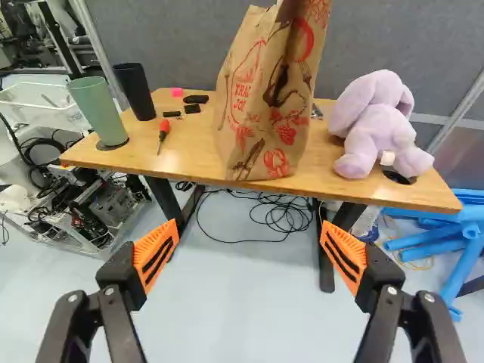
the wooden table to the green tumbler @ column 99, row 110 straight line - 11.3 in
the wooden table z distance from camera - 18.9 in
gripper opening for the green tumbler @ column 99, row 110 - 3.2 in
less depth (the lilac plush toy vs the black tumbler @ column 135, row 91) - The lilac plush toy
